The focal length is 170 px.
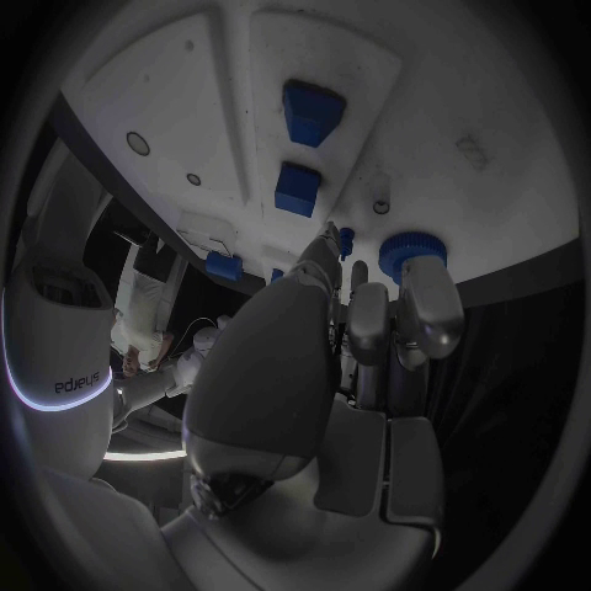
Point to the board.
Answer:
[186,74]

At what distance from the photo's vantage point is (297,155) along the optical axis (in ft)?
0.240

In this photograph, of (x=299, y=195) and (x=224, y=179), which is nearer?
(x=299, y=195)

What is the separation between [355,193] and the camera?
96mm

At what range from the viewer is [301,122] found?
0.043m

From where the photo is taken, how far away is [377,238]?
5.04 inches

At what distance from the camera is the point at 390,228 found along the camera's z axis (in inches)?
4.37

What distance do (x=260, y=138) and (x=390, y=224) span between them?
0.097 m

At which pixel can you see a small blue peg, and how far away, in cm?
[345,240], 13.0 cm

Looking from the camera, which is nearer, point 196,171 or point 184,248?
point 196,171

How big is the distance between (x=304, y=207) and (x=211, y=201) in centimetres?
9.8

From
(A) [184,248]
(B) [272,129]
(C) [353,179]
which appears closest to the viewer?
(B) [272,129]

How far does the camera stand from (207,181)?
102 millimetres

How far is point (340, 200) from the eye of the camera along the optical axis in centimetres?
10.5

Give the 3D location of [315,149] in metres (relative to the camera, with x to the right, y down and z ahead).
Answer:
(0.008, -0.056, 0.068)

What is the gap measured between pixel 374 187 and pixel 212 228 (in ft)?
0.527

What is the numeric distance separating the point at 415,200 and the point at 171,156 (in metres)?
0.162

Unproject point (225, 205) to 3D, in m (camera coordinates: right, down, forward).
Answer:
(-0.067, -0.068, 0.136)

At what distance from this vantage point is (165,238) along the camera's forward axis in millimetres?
308
